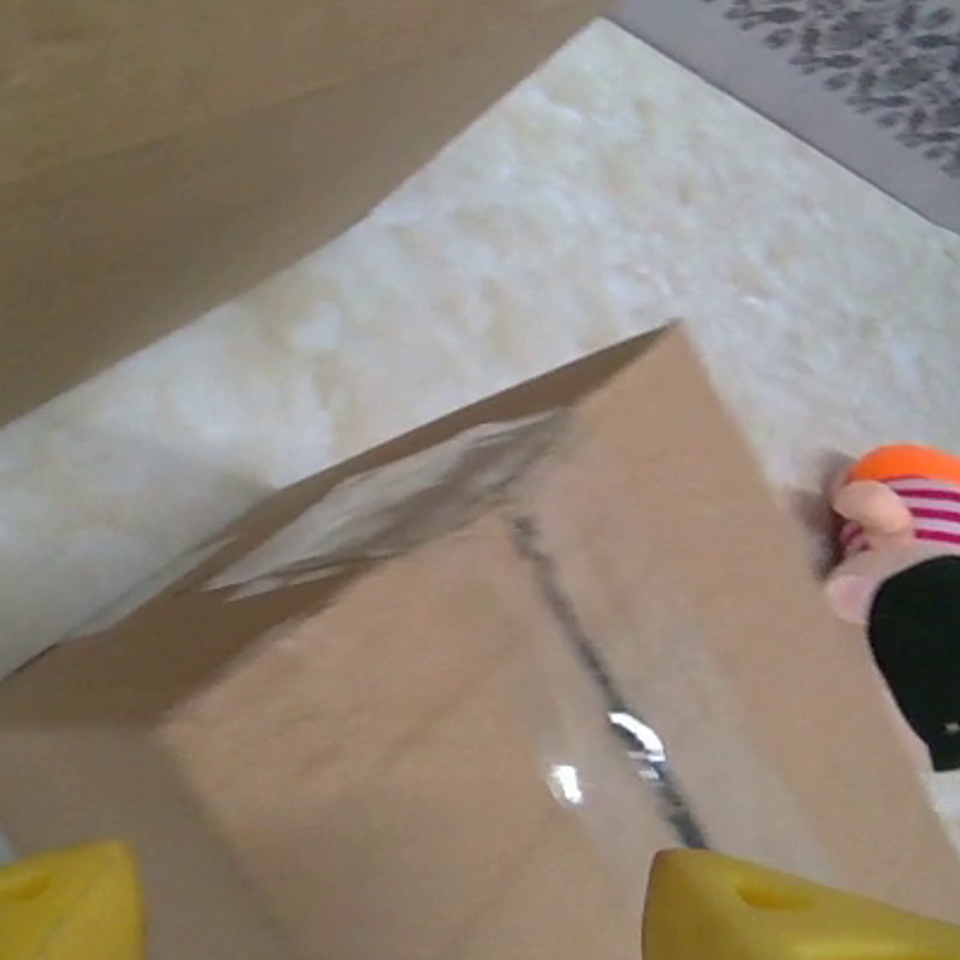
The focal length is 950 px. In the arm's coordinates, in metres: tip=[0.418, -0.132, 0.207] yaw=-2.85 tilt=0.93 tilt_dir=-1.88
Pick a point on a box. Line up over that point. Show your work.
Box: at (367, 779)
Going straight down, the gripper lands at: (237, 874)
Error right in the image ≈ 0.017 m
Error up in the image ≈ 0.012 m
Image right, in the arm's axes = (cos(yaw), sin(yaw)) = (cos(-2.85), sin(-2.85)) = (-0.958, -0.287)
Image up, in the arm's axes = (-sin(yaw), cos(yaw)) = (0.287, -0.958)
Move = error right × image right + error up × image up = 0.017 × (-0.958, -0.287) + 0.012 × (0.287, -0.958) = (-0.013, -0.016) m
New position = tip + move = (0.418, -0.132) + (-0.013, -0.016) = (0.405, -0.148) m
Distance to move = √((-0.013)² + (-0.016)²) = 0.021 m
Lined up to begin with (within 0.02 m)? 0.021 ≥ 0.02, so no
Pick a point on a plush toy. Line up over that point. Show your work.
Plush toy: at (915, 578)
Going straight down, the gripper lands at: (237, 874)
Error right in the image ≈ 0.398 m
Error up in the image ≈ 0.115 m
Image right, in the arm's axes = (cos(yaw), sin(yaw)) = (cos(-2.85), sin(-2.85)) = (-0.958, -0.287)
Image up, in the arm's axes = (-sin(yaw), cos(yaw)) = (0.287, -0.958)
Move = error right × image right + error up × image up = 0.398 × (-0.958, -0.287) + 0.115 × (0.287, -0.958) = (-0.348, -0.224) m
New position = tip + move = (0.418, -0.132) + (-0.348, -0.224) = (0.070, -0.356) m
Distance to move = √((-0.348)² + (-0.224)²) = 0.414 m
Lined up to begin with (within 0.02 m)? 0.414 ≥ 0.02, so no
